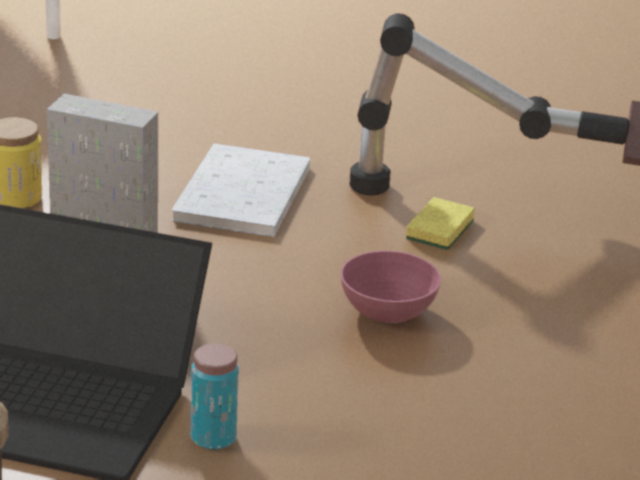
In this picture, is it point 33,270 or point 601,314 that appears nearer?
point 33,270

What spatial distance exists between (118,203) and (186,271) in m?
0.326

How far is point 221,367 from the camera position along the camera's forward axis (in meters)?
2.337

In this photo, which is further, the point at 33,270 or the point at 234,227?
the point at 234,227

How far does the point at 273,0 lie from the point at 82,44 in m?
0.448

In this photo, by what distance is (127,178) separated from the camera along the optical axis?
2.780 meters

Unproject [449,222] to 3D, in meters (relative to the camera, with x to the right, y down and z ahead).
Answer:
(0.206, -0.028, 2.921)

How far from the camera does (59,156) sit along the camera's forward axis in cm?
280.0

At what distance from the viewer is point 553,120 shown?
2.958 m

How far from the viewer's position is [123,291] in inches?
99.82

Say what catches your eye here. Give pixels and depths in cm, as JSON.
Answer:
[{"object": "laptop", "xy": [92, 338], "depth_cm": 253.6}, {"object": "jar", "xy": [214, 396], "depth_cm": 235.4}]

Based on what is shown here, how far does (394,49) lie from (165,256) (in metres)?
0.599

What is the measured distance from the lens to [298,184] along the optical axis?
3035mm

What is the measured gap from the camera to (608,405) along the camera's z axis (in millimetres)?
2535

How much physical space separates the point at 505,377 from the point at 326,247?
429 millimetres

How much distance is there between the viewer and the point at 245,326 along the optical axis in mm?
2668

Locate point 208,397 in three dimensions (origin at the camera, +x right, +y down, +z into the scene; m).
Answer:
(-0.143, 0.202, 2.356)

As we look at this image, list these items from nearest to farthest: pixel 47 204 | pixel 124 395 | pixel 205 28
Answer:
pixel 124 395
pixel 47 204
pixel 205 28
